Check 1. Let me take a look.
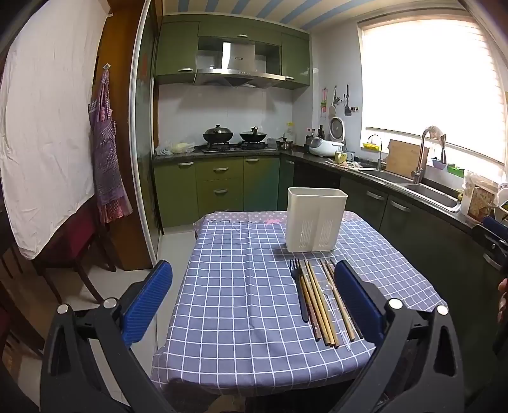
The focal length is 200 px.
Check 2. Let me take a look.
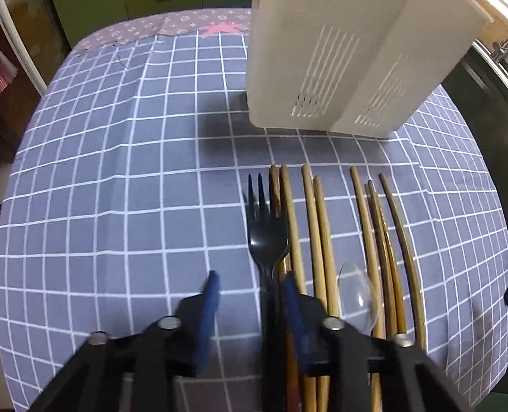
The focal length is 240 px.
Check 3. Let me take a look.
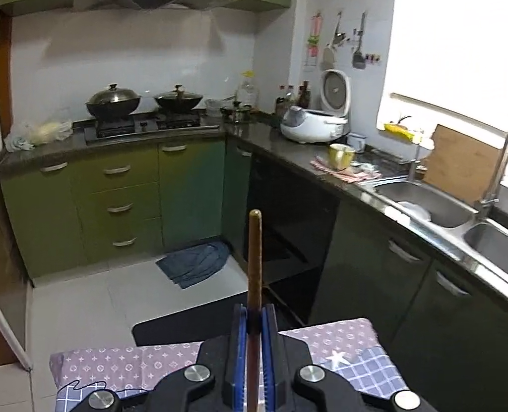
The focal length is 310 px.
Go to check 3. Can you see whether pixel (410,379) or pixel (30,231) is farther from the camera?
Pixel (30,231), it's more distant.

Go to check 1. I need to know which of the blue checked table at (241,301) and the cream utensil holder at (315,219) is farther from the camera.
I'd go with the cream utensil holder.

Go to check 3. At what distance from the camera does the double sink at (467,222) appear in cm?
About 89.9 cm from the camera.

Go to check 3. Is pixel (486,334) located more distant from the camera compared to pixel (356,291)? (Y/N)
N

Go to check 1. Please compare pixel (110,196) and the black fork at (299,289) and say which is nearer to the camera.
Pretty sure it's the black fork at (299,289).

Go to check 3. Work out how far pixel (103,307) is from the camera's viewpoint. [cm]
142.9 cm, roughly.

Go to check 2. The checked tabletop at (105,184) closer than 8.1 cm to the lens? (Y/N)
N

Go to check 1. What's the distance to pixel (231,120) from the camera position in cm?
Its depth is about 219.4 cm.

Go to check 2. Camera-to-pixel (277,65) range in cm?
Pixel (277,65) sits about 11.6 cm away.

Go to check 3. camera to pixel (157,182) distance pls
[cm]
The depth is 162.3 cm.

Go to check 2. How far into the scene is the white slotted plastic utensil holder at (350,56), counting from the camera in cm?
Around 10.4 cm.

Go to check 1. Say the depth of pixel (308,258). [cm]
47.0 cm.

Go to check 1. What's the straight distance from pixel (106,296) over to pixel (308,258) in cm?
~144.2 cm

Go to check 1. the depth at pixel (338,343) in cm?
Around 23.9 cm.

